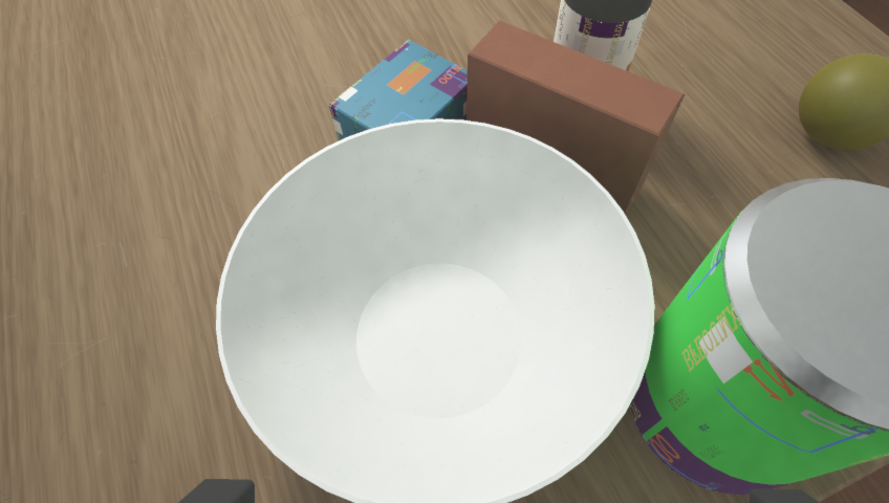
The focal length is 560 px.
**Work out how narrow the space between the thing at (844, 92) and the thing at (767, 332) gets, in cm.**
11.8

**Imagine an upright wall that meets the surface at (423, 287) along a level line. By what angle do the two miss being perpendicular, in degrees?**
0

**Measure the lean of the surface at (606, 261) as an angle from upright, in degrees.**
25

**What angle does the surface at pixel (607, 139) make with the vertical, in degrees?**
0

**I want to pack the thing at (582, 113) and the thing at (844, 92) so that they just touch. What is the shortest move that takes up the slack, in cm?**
9.0

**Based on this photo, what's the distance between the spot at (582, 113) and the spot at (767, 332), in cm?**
13.3

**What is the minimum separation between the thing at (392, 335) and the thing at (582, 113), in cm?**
2.3

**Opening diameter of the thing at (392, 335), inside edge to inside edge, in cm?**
15.4

